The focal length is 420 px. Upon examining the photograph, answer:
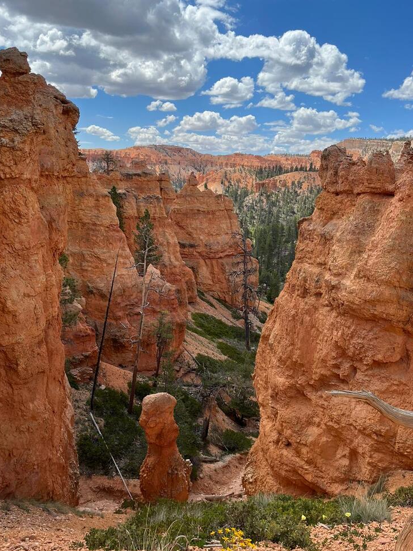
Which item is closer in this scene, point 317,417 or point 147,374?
point 317,417

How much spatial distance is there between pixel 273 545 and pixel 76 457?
8.44 meters

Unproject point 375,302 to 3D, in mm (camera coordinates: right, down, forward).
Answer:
(3336, 529, 8469)

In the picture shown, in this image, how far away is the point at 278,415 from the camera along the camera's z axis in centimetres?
1035

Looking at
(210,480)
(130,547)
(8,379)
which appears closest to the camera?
(130,547)

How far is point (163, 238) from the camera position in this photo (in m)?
34.9

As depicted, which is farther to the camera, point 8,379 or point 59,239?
point 59,239

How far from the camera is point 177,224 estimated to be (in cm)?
4660

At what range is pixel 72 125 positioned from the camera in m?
13.3

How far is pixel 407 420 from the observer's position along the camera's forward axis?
169 inches

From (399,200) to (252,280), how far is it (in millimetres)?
37520

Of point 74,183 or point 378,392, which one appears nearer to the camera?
point 378,392

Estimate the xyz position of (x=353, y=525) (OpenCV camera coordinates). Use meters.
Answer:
(2.18, 3.72, 6.51)

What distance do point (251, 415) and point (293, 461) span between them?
14712mm

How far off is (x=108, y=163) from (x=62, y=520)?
37.8 meters

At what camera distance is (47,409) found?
10803 mm

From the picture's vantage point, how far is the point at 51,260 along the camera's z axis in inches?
459

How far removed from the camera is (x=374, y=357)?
8.51 m

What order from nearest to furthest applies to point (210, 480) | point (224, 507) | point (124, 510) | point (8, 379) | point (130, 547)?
point (130, 547)
point (224, 507)
point (8, 379)
point (124, 510)
point (210, 480)

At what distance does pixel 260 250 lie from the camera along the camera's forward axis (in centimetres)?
7032

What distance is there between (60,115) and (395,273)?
10.2m

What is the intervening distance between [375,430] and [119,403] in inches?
539

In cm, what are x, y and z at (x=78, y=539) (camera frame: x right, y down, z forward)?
(-223, 459, 737)
